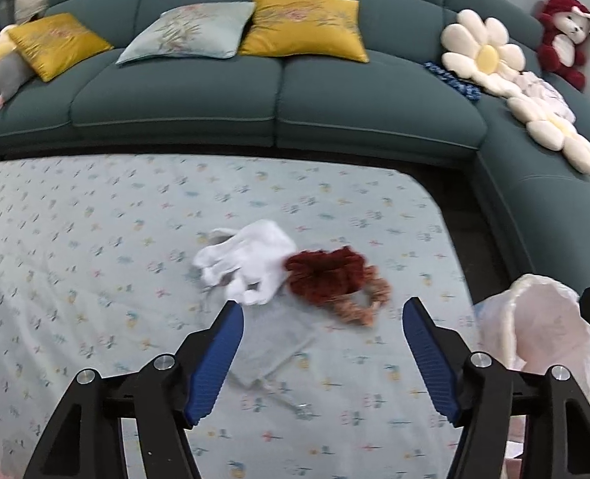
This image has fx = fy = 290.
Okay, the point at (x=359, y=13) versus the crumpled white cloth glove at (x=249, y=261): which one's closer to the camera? The crumpled white cloth glove at (x=249, y=261) is closer.
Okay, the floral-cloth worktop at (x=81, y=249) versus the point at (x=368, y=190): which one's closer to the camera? The floral-cloth worktop at (x=81, y=249) is closer.
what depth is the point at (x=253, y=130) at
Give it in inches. The camera is 31.6 in from the point at (x=253, y=130).
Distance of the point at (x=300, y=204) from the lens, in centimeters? The camera is 41.0 cm from the point at (x=300, y=204).
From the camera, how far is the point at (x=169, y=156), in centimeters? Close to 44.6 cm.
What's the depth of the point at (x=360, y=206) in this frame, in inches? Roughly 16.5 in.
